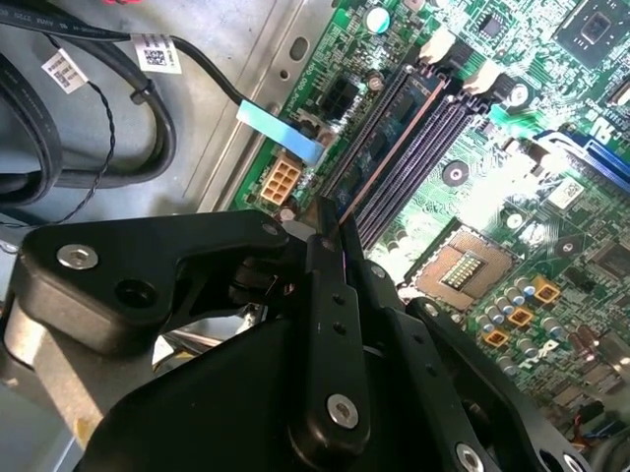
Looking at this photo, is the point at <94, 133> or the point at <236, 359> farther from where the picture was taken?
point at <94, 133>
Depth estimate for the ram seen at <395, 132>, please. In inches, please.
6.3
Give me the depth of the point at <427, 227>. In inches, please.
7.4
How far into the scene is the point at <399, 104>, counting from the camera in inches?
6.0
